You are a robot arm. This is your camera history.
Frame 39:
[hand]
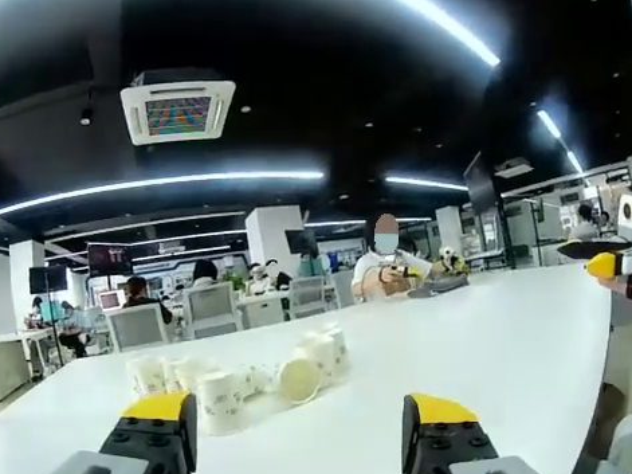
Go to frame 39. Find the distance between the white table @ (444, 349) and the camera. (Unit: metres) about 0.51 m
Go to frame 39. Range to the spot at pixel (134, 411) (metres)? about 0.07 m
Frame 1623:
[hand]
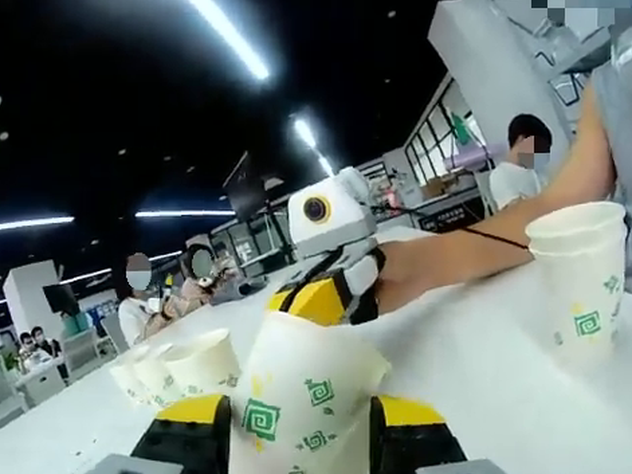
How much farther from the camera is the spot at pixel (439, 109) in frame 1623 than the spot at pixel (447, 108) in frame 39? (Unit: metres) 1.57 m
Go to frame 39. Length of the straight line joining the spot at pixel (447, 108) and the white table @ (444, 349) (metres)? about 3.52 m
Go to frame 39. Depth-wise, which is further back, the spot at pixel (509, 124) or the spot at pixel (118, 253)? the spot at pixel (509, 124)
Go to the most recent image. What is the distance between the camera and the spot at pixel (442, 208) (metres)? about 2.82 m
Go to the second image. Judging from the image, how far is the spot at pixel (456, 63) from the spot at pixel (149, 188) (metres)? about 4.67 m
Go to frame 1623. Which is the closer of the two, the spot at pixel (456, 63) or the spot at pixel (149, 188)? the spot at pixel (456, 63)
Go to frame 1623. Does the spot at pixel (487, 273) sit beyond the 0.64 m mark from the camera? no
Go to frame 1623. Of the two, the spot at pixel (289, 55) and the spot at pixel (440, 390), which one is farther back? the spot at pixel (289, 55)
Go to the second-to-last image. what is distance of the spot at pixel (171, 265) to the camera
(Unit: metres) about 4.83 m
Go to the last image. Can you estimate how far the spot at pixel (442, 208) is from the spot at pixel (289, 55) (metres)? about 2.30 m
